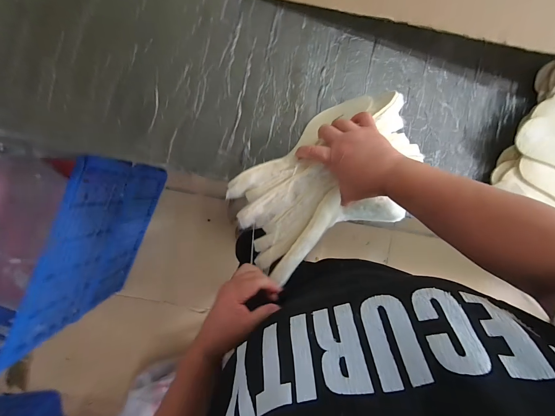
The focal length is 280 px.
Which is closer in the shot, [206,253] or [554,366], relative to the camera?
[554,366]

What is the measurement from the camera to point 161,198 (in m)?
1.21

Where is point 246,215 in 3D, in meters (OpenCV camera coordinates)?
(-0.047, 0.011, 0.416)

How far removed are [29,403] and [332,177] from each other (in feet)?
5.27

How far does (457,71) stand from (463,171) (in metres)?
0.19

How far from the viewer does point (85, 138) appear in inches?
17.86

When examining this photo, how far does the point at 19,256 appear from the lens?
0.90m

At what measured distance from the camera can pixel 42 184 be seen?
34.35 inches

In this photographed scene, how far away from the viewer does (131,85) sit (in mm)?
458

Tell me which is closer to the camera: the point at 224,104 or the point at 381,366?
the point at 381,366

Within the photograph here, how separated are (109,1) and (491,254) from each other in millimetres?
640

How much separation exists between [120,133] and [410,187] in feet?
1.47

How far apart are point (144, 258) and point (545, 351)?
4.147 ft

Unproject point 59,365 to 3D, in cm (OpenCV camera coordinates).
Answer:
(-94.0, 67.8, 119.6)

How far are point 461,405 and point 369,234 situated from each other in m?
1.26

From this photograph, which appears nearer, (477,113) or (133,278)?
(477,113)

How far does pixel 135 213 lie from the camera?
3.471 ft

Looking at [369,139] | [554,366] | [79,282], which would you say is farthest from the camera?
[79,282]

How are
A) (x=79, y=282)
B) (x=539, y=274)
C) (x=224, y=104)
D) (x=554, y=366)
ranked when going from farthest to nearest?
(x=79, y=282), (x=224, y=104), (x=539, y=274), (x=554, y=366)

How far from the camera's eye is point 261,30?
1.561 ft

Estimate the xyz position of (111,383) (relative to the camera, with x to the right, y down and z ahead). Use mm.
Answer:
(-735, 776, 1228)

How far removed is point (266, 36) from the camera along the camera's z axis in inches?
18.82

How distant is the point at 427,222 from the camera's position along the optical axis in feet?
1.07
